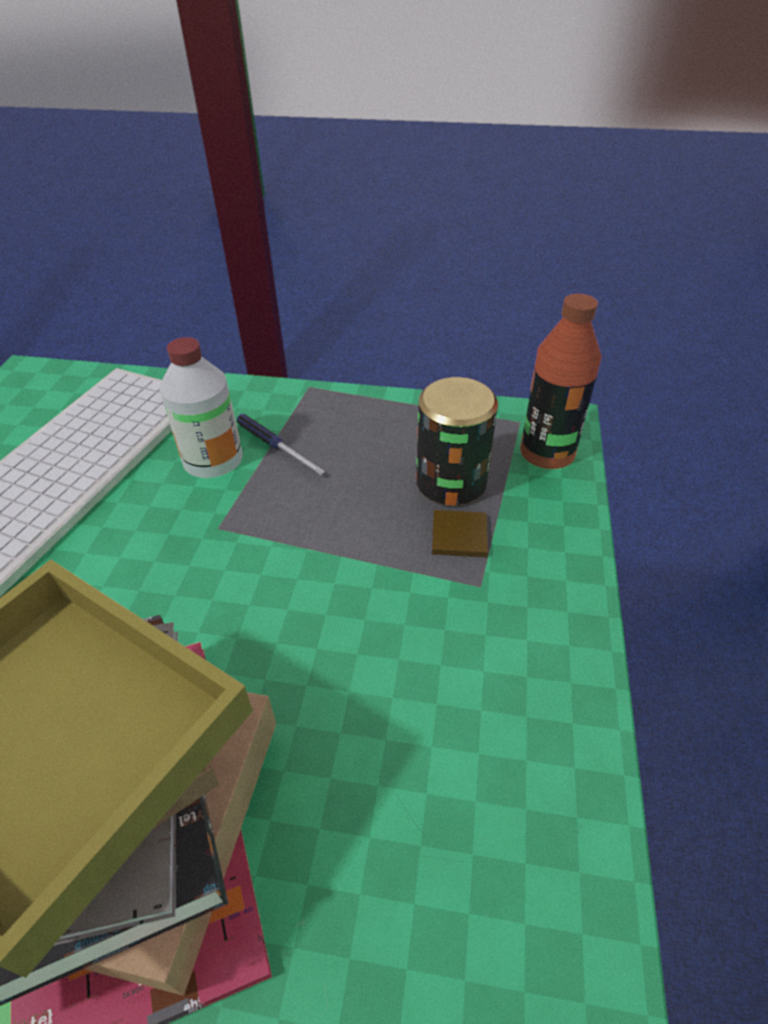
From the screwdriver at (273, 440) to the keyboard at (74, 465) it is 21.0cm.
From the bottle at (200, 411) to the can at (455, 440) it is 25.0cm.
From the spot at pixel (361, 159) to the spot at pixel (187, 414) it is 378.4cm.
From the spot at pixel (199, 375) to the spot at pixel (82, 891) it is 44.8cm.
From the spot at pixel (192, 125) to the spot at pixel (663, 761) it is 473.3cm.
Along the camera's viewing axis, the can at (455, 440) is 59.3cm out.
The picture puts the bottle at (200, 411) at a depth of 63.2cm.
